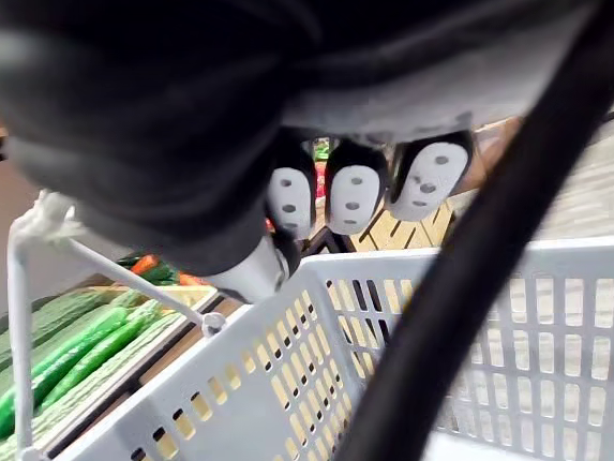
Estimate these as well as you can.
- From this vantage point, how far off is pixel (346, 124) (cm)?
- 7.1 cm
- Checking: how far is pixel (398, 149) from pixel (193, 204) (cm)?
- 5.5 cm
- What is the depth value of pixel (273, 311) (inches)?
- 10.5 in
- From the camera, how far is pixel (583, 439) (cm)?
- 23.5 cm
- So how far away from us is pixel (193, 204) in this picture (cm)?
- 6.7 cm
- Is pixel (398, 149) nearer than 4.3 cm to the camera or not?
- No
